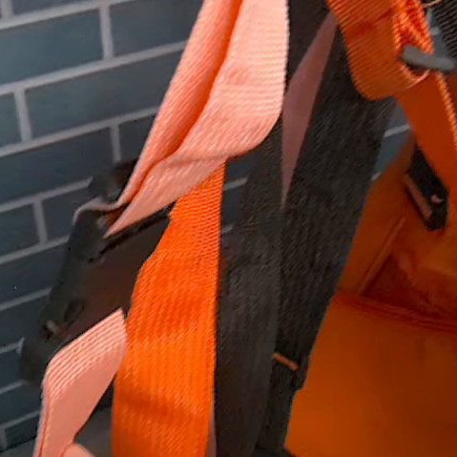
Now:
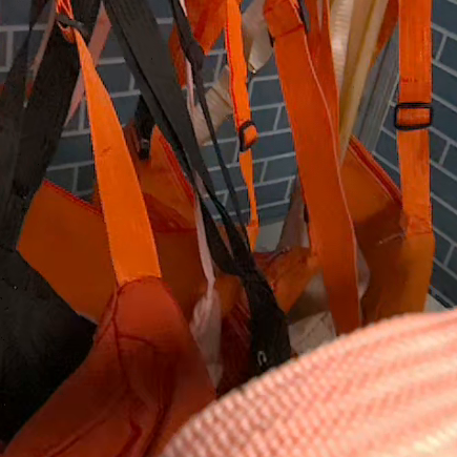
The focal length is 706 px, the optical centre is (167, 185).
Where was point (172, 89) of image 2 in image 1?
out of view
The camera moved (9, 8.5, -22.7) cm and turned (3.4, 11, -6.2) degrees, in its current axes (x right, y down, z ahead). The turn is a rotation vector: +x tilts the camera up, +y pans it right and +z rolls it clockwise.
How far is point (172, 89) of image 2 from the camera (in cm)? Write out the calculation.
In image 1: out of view, so can't triangulate
Estimated depth: about 49.1 cm
